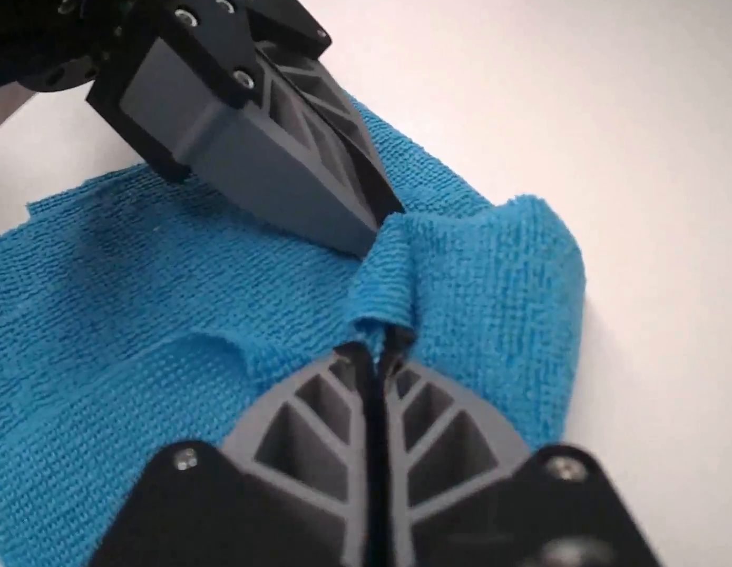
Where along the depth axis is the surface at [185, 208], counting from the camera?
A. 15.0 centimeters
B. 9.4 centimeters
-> A
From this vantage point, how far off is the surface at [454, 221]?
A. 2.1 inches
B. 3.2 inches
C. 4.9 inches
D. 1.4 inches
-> C
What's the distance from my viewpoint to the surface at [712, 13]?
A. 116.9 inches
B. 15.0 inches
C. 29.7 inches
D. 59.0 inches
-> B
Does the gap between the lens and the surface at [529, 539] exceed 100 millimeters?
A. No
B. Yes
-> A
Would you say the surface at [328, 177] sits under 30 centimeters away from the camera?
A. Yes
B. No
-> A
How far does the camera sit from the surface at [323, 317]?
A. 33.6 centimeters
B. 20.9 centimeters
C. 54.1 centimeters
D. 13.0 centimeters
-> D
